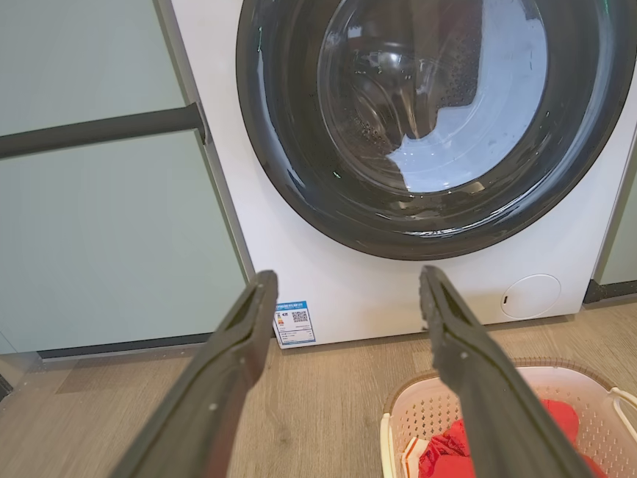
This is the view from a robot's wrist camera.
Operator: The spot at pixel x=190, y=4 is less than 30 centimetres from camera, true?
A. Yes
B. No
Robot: B
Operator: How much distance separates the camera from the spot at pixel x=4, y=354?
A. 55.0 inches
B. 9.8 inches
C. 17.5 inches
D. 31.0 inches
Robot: D
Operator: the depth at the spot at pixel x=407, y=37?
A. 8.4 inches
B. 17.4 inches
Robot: B
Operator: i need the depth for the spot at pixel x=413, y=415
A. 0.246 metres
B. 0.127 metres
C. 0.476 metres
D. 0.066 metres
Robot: C
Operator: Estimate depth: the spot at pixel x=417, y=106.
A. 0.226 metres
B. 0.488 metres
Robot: B
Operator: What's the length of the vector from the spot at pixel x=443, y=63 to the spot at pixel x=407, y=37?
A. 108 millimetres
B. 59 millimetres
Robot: B
